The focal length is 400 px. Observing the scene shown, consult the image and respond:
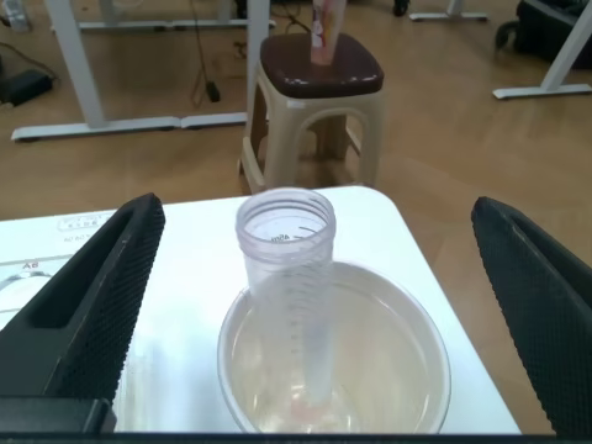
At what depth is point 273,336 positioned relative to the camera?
0.489 feet

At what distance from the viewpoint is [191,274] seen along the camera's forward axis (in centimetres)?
25.6

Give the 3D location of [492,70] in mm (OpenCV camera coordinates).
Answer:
(1027, -789, 2107)

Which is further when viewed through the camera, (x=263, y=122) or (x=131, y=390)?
(x=263, y=122)

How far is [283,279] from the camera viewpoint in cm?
14.9

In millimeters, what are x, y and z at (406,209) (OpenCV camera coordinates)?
(370, -43, 1353)

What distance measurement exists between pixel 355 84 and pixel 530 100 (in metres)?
1.405

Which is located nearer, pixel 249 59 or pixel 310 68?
pixel 310 68

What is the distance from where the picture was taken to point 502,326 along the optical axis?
107.6 cm

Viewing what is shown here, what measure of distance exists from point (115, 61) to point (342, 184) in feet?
4.181

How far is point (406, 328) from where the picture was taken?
0.462 feet

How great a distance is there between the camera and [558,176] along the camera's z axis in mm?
1551

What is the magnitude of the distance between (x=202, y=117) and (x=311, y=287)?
1.507 meters

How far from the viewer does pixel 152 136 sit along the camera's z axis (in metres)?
1.483

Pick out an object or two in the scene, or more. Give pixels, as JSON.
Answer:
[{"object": "empty clear tube", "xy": [294, 284]}]

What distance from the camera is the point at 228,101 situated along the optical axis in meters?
1.698

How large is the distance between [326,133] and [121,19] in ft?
5.038

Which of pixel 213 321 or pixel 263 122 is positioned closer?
pixel 213 321
